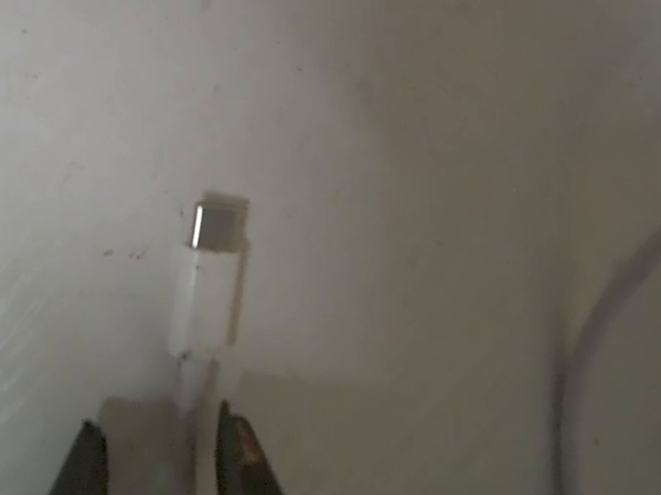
What depth would a depth sensor at the camera report for the surface at (95, 248)?
a) 19.0 cm
b) 39.8 cm
c) 83.6 cm
d) 9.0 cm

d

Distance from camera: which is greater, the surface at (599, 148) or the surface at (161, 361)?
a) the surface at (161, 361)
b) the surface at (599, 148)

b

Which sits in front relative to the camera, the surface at (589, 159) or the surface at (335, 133)?
a) the surface at (335, 133)
b) the surface at (589, 159)

a

What's the distance between the surface at (161, 361) and the surface at (599, 148)?
a) 5.5 cm
b) 3.3 cm
c) 9.3 cm
d) 15.6 cm

c

camera to the surface at (437, 199) distance pls
a) 3.0 cm
b) 11.7 cm
c) 6.0 cm

b

From where this photo was taken, how far away is the surface at (548, 82)?
a) 7.9 cm
b) 12.3 cm

b

Give an estimate of the distance between the surface at (95, 248) and the surface at (548, 82).
a) 9.0 cm
b) 17.0 cm

a

